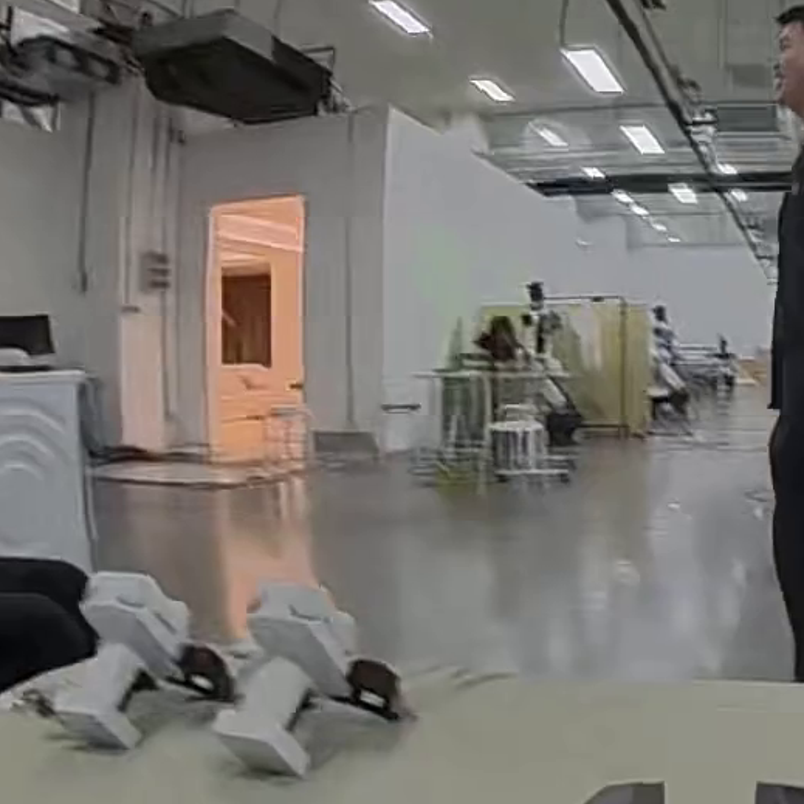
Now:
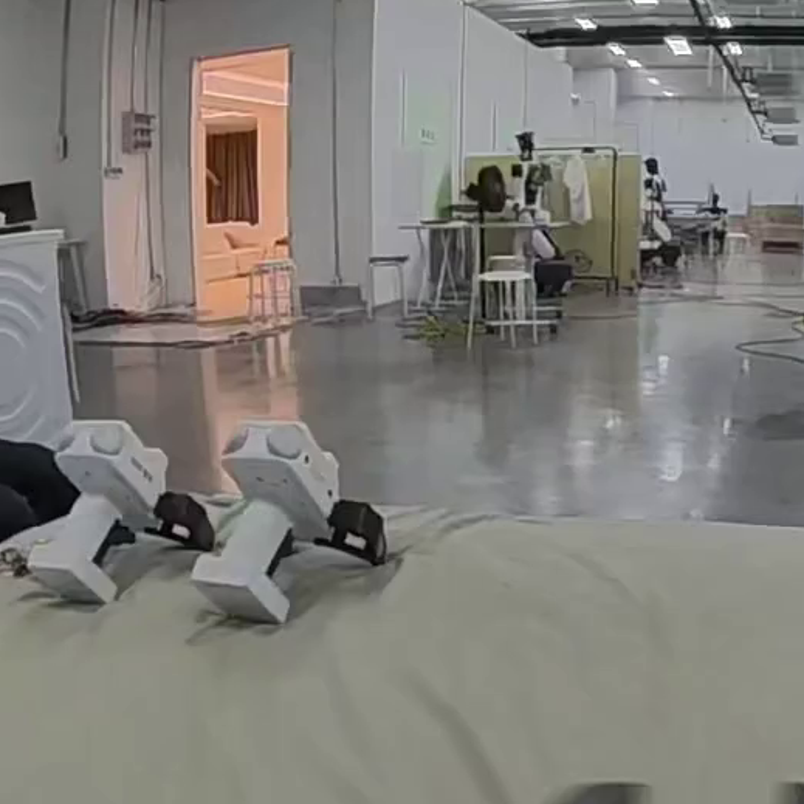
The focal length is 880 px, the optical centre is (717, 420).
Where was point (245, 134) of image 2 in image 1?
[260, 277]
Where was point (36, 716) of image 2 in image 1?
out of view
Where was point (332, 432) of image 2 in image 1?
[348, 588]
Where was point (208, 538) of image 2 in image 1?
[228, 689]
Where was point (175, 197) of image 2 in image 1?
[191, 339]
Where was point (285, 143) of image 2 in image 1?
[300, 288]
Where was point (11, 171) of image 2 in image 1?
[30, 302]
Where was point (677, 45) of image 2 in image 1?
[682, 193]
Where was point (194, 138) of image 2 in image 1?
[210, 281]
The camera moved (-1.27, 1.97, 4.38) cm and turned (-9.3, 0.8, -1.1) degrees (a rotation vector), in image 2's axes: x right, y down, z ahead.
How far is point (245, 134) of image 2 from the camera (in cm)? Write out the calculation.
Match in image 1: (260, 277)
Lens distortion: too large to triangulate
Depth by eye ≈ 650.6 cm
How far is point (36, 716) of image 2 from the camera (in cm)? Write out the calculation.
Match in image 1: out of view, so can't triangulate
Depth by eye ≈ 52.4 cm
